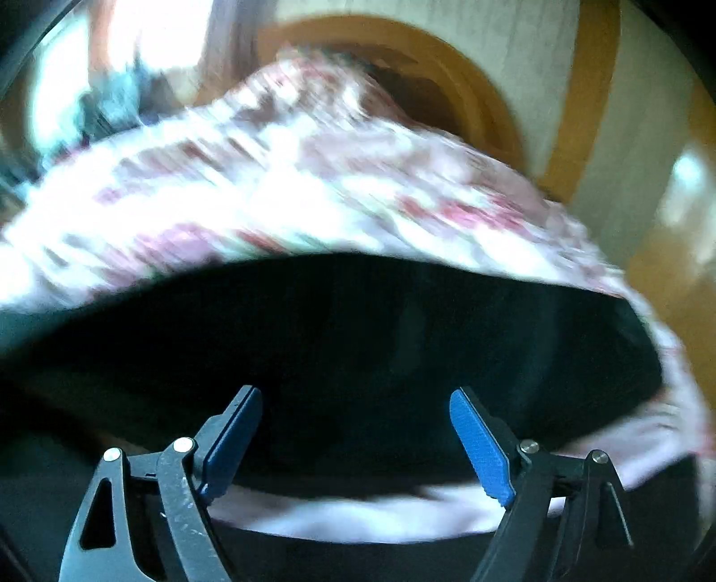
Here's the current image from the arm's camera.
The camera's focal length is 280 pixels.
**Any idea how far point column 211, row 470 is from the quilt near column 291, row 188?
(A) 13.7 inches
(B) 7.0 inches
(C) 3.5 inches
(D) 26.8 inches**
(A)

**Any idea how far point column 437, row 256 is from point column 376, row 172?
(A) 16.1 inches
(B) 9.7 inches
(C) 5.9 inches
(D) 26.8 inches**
(B)

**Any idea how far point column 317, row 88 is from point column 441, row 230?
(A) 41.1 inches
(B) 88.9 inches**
(A)

